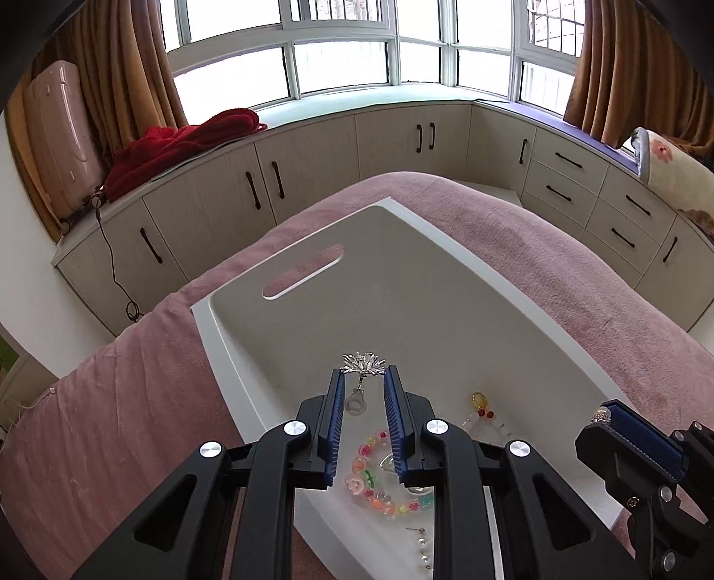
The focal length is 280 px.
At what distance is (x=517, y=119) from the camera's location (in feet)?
2.74

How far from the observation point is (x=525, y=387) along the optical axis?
0.562 ft

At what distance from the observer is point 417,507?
0.17 meters

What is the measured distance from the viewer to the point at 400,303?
10.44 inches

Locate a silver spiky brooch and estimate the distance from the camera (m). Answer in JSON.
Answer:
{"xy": [362, 364], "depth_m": 0.119}

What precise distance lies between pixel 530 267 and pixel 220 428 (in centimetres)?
36.3

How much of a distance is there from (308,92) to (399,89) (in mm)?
488

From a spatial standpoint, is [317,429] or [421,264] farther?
[421,264]

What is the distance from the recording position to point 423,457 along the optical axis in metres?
0.07

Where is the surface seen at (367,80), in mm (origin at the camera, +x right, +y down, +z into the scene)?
(49, -1370, 1229)

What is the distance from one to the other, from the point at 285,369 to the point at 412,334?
0.12m

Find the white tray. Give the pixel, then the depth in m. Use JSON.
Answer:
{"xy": [446, 286], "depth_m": 0.197}

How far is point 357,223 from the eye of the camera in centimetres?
22.1

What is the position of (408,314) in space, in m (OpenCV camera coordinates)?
(0.047, 0.006, 0.260)

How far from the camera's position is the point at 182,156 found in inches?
21.70

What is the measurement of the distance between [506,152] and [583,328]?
1172 mm

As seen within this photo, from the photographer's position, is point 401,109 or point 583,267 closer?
point 583,267

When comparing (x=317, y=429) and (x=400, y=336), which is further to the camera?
(x=400, y=336)

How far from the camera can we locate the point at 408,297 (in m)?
0.25
